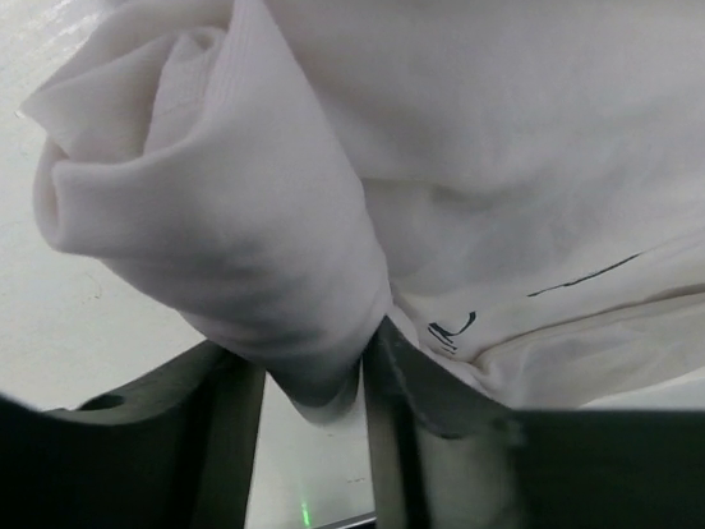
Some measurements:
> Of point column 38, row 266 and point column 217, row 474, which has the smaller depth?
Point column 217, row 474.
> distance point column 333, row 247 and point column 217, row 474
About 4.9 centimeters.
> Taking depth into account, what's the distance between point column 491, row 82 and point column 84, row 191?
About 8.3 centimeters.
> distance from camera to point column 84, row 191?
About 7.8 centimeters.
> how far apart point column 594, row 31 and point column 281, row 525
About 39.6 centimeters.
